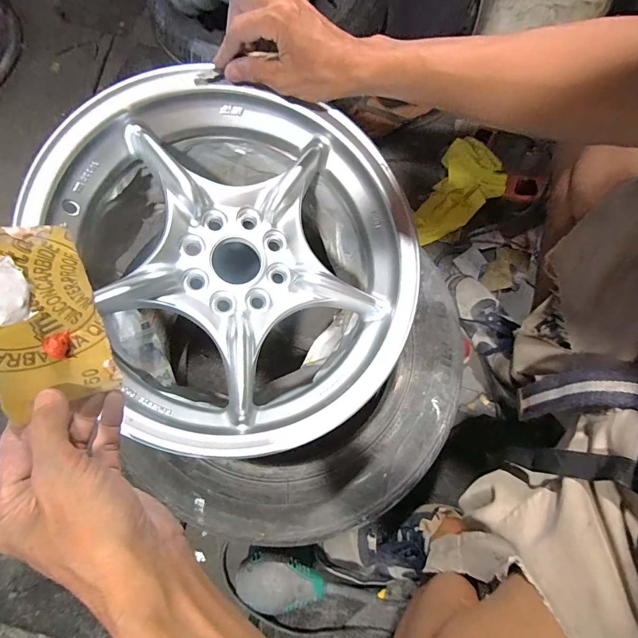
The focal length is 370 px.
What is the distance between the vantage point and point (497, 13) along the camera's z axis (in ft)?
2.59

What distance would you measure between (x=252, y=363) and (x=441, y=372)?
0.924 feet

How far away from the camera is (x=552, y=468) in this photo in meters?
0.35

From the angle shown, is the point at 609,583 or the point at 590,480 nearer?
the point at 609,583

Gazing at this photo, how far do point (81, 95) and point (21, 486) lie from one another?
0.99m

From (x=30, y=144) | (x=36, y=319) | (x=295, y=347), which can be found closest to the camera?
(x=36, y=319)

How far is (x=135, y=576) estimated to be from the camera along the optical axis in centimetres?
16.1

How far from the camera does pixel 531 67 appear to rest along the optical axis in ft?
1.03

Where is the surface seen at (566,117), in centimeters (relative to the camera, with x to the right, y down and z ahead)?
(20.2, -16.5, 32.7)

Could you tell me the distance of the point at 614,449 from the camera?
1.073 feet

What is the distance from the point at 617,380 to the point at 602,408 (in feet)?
0.09

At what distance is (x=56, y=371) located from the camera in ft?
0.75

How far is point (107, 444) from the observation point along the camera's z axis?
24.8 centimetres

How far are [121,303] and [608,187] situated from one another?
51.1cm

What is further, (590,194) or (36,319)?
(590,194)

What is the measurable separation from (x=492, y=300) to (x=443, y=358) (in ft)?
0.78

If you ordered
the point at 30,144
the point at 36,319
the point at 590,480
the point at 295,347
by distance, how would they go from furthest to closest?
the point at 30,144 → the point at 295,347 → the point at 590,480 → the point at 36,319

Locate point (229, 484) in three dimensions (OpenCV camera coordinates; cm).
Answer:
(-12.0, 22.2, 47.4)

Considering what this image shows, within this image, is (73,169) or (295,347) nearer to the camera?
(73,169)

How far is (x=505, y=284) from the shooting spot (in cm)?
76.6

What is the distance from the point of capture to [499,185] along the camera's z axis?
0.74m

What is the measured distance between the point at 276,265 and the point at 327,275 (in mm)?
60

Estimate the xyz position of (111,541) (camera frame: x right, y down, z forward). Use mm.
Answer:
(-99, 106, 165)
